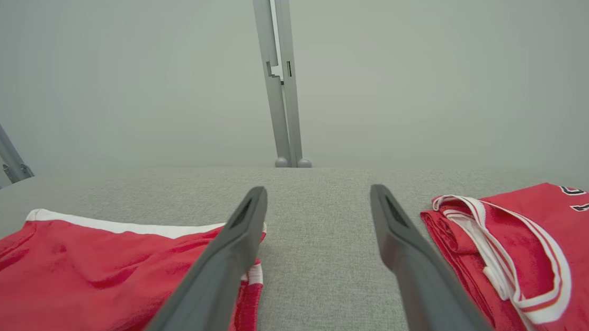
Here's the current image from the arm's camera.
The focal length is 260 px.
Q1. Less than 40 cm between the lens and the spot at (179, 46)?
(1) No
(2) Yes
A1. (1) No

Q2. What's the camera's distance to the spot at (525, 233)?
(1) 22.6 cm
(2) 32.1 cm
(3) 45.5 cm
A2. (1) 22.6 cm

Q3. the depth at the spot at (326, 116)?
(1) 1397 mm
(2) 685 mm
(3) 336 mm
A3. (2) 685 mm

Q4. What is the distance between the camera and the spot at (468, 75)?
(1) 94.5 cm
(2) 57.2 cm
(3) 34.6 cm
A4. (2) 57.2 cm

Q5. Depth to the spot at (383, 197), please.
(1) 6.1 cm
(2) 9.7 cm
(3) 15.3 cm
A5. (2) 9.7 cm

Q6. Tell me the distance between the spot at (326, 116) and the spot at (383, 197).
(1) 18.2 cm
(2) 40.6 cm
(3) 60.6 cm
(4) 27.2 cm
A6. (3) 60.6 cm

